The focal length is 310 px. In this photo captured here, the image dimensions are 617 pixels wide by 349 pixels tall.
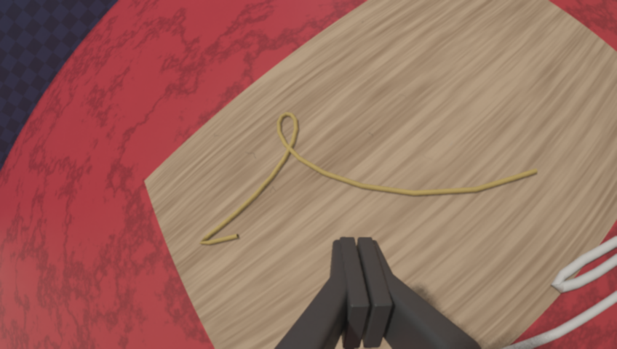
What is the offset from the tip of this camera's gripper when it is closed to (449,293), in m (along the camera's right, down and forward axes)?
(0.063, 0.036, 0.042)

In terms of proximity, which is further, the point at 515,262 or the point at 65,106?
the point at 65,106

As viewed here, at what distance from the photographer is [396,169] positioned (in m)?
0.190

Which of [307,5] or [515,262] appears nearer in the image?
[515,262]

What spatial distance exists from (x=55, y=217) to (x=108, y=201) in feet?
0.423

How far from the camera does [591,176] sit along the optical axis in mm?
142

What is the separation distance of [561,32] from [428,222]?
0.673 feet

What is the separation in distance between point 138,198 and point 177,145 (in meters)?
0.063

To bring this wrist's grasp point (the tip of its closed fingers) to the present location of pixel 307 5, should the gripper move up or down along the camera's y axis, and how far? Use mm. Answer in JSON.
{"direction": "up", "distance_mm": 199}

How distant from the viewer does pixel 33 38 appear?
409mm

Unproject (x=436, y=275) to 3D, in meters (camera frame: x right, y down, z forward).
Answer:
(0.073, 0.058, 0.159)

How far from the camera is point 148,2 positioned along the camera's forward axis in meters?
0.424

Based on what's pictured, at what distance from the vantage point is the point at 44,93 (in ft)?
1.611

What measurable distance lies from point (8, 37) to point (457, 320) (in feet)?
2.611

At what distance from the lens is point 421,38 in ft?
0.717

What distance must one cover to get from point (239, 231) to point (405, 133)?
13.2 centimetres

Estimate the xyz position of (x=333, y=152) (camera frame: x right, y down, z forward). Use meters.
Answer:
(0.017, -0.015, 0.208)

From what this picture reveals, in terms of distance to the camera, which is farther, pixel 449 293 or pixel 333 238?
pixel 333 238

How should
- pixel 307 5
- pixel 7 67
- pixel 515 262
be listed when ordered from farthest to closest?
pixel 7 67 > pixel 307 5 > pixel 515 262

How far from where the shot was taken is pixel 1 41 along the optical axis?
1.160ft

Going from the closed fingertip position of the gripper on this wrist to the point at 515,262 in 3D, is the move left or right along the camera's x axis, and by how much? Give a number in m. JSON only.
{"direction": "right", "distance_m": 0.102}

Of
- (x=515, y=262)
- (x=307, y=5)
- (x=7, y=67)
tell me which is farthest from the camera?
(x=7, y=67)

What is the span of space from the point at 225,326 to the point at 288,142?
0.138 m

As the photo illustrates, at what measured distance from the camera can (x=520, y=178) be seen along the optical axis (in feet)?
0.525

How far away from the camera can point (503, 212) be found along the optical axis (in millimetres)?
158

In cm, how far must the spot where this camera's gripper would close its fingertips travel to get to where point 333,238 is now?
7.7

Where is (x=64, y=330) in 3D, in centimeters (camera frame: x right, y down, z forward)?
(-27.3, 17.5, 23.8)
